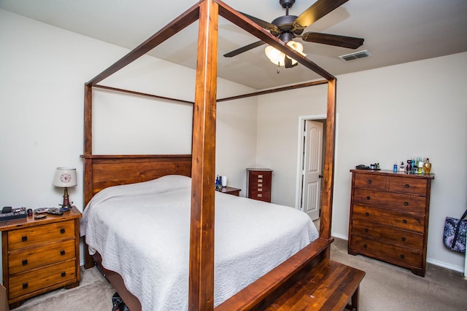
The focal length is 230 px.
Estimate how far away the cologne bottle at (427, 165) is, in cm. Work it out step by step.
Edges: (427, 157), (427, 174)
True span ≈ 21.7 cm
Span in the image = 174 - 157 = 17 px
Distance = focal length × true span / span in the image = 230 × 21.7 / 17 = 293.6 cm
